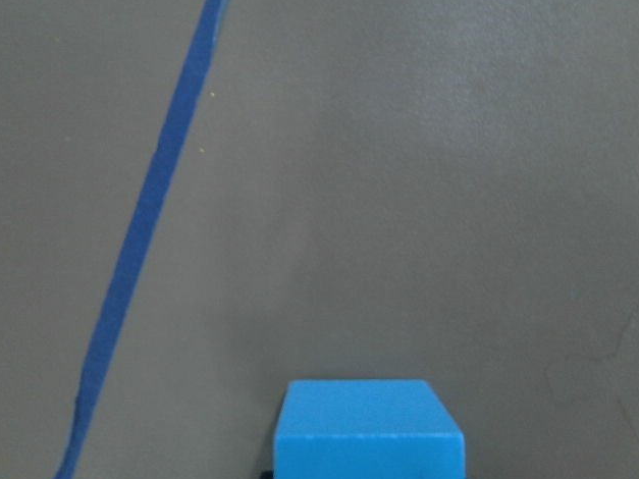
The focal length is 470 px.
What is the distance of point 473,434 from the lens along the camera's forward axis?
0.174m

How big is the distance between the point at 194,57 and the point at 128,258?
0.085 m

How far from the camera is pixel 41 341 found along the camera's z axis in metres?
0.191

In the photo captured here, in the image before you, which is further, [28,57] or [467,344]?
[28,57]

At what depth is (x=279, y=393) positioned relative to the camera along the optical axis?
0.594 ft

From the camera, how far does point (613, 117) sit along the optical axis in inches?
6.91

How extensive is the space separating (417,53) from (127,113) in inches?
4.68

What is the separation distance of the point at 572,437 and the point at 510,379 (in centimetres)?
3.0

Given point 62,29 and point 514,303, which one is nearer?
point 514,303

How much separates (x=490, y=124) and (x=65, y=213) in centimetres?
17.3

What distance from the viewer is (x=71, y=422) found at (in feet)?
0.617

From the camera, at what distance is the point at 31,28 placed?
0.649ft

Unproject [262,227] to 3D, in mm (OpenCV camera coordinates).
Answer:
(-22, -5, 185)

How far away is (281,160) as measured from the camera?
0.186 meters

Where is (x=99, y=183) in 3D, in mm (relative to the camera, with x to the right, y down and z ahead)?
(-90, -23, 192)

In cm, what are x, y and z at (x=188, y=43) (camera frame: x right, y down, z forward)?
(-5.4, -8.0, 19.1)

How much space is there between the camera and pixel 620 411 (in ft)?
0.558

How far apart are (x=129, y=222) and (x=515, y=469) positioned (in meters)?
0.175

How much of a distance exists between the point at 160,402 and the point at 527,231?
6.14 inches

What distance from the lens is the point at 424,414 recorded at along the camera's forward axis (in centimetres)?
13.6

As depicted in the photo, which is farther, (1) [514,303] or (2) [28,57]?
(2) [28,57]
